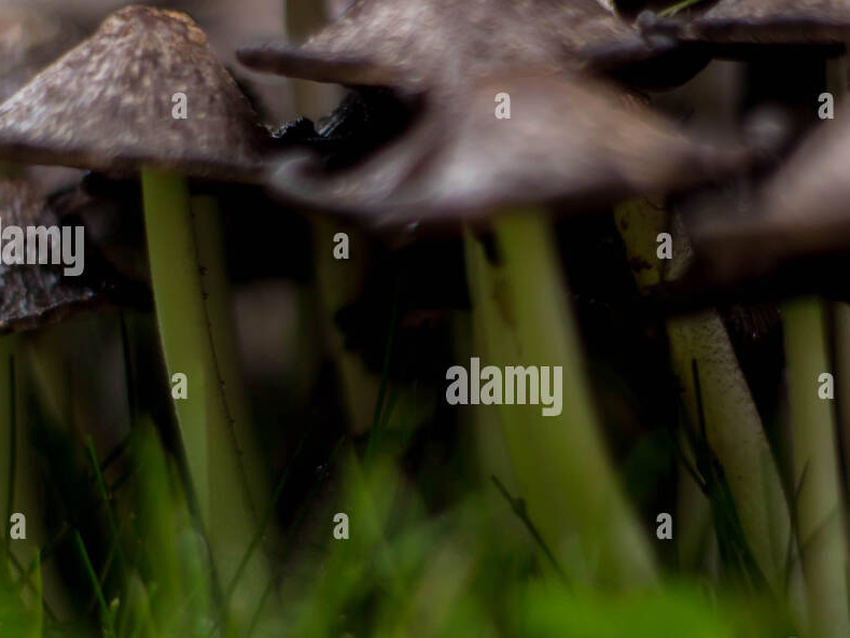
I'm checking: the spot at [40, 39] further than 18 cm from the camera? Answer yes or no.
yes
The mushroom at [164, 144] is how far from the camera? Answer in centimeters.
28.9 cm
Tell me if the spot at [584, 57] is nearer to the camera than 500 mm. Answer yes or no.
yes
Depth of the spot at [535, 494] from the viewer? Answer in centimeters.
30.7 cm
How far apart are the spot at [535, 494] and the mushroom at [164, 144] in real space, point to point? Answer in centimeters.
7.2 cm
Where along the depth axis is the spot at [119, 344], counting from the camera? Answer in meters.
0.374 m
